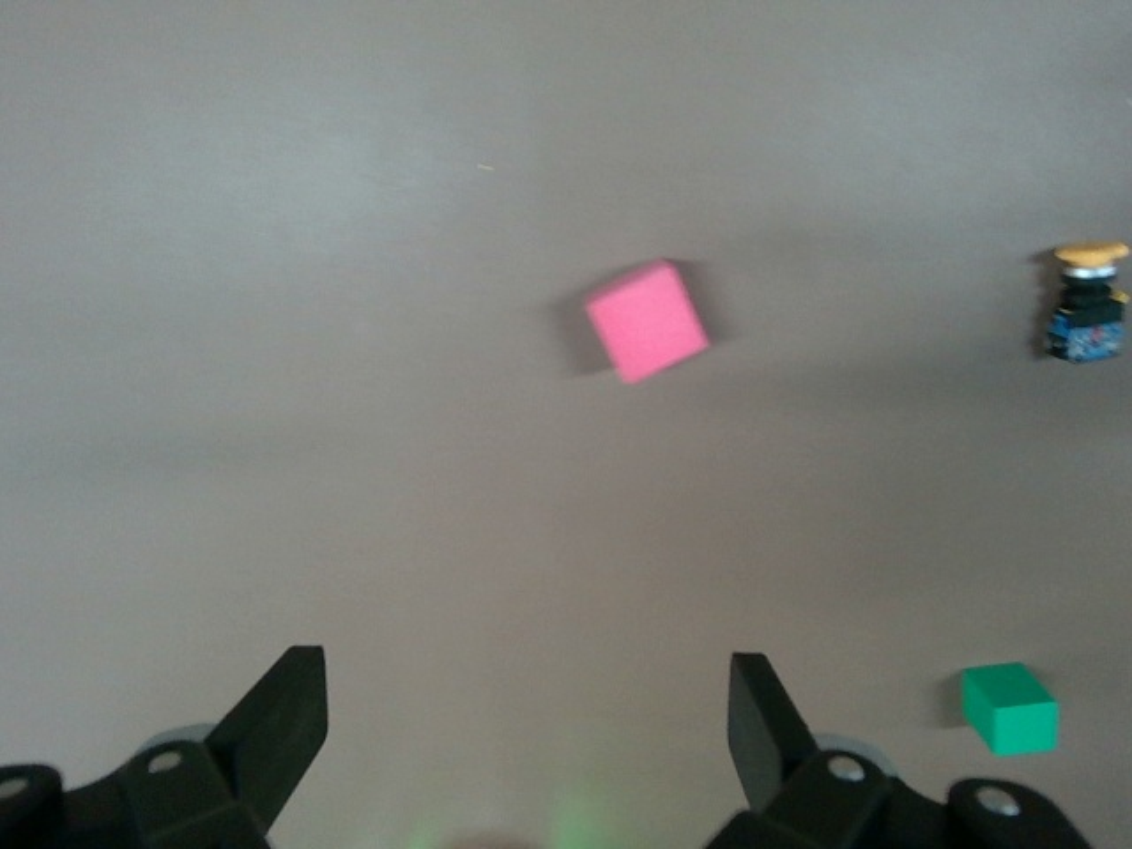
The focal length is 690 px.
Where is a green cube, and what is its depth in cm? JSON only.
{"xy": [1012, 711], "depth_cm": 55.4}
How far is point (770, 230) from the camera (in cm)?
48.5
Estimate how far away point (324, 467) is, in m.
0.551
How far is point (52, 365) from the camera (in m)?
0.527
